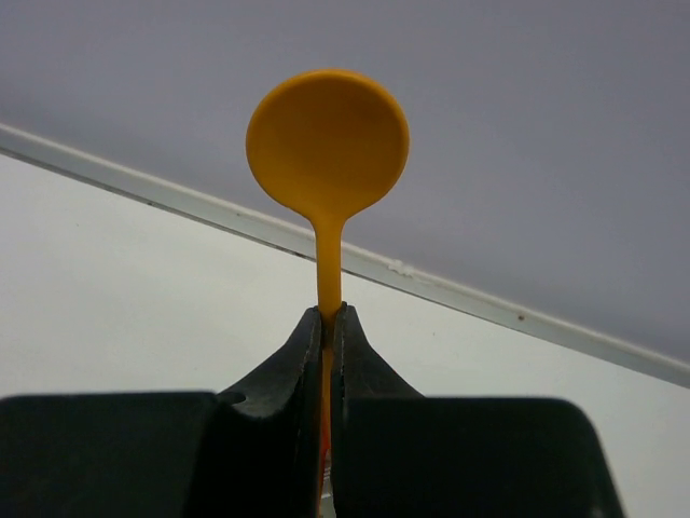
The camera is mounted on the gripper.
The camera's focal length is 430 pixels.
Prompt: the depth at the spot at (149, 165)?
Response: 0.457 m

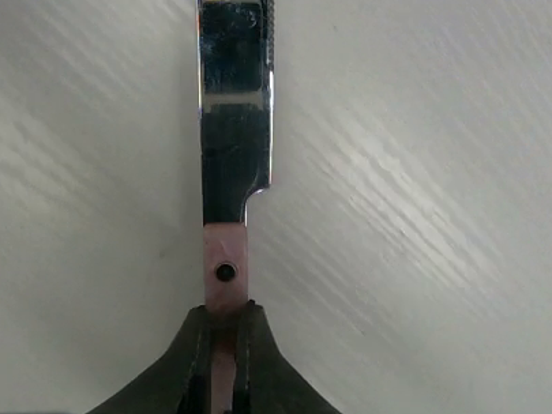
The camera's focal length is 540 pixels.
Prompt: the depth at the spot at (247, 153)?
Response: 0.127 m

